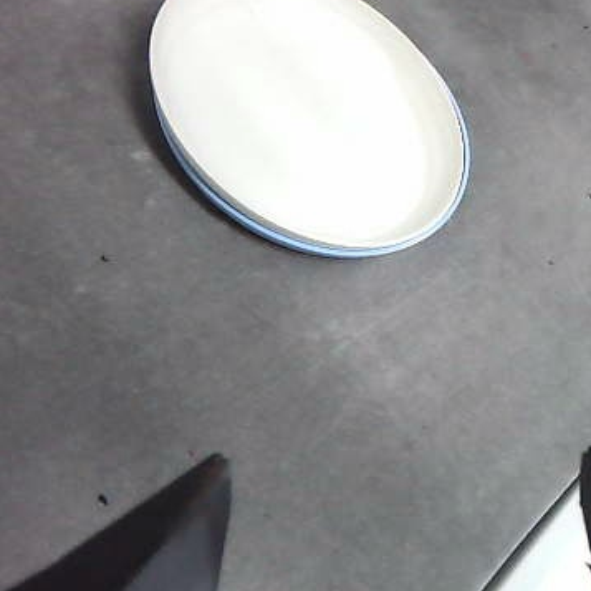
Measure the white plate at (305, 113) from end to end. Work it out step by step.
True size ≈ 21.3 cm
Edges: (164, 5), (445, 221)
Size in pixels = √((445 − 164)² + (221 − 5)²) = 354 px
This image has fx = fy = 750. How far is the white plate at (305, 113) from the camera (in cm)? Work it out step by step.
Distance = focal length × true size / size in pixels = 750 × 21.3 / 354 = 45.1 cm
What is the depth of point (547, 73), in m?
0.61
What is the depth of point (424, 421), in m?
0.42
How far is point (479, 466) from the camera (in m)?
0.42
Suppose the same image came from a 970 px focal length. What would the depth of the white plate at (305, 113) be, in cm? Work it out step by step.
Distance = focal length × true size / size in pixels = 970 × 21.3 / 354 = 58.4 cm
